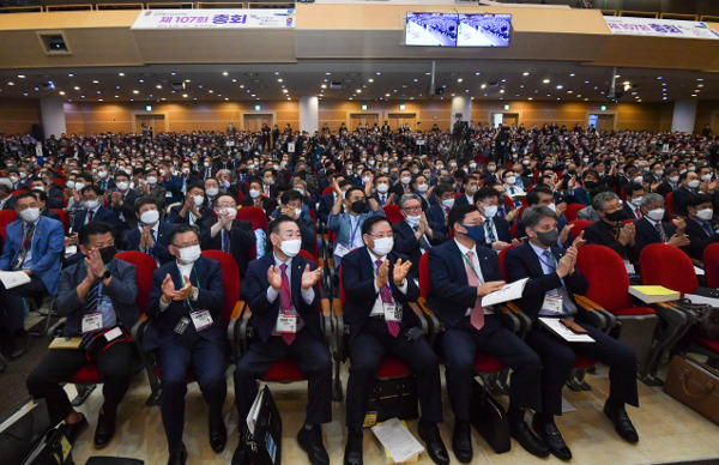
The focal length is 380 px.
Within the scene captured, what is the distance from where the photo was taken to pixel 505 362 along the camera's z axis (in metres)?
2.33

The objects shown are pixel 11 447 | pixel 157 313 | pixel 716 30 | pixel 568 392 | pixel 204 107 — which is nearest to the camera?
pixel 11 447

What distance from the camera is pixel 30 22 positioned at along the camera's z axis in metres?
13.2

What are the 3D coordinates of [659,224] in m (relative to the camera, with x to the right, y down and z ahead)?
(3.00, -0.08, 3.78)

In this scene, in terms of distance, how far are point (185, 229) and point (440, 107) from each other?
28.0 meters

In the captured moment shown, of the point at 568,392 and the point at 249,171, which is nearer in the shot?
the point at 568,392

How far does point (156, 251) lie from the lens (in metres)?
3.54

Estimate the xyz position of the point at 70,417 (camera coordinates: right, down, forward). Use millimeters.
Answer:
(-1807, 1156, 2365)

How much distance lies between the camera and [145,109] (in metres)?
26.9

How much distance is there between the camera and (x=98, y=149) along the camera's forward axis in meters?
18.1

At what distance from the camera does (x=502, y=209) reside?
15.4 feet

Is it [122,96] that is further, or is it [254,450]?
[122,96]

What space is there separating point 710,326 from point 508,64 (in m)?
14.8

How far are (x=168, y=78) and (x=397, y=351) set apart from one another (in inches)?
740

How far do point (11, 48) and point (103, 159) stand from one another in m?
6.07

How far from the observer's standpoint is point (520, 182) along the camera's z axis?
752cm

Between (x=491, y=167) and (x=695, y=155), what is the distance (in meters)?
9.52

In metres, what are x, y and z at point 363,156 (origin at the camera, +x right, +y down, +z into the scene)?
(0.14, -2.51, 12.52)

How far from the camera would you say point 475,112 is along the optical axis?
1121 inches

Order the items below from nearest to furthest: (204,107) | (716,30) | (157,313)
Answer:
(157,313) < (716,30) < (204,107)

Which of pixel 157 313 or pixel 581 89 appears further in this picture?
pixel 581 89

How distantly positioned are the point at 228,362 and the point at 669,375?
10.5 feet

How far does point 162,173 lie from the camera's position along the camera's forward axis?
7.91 metres
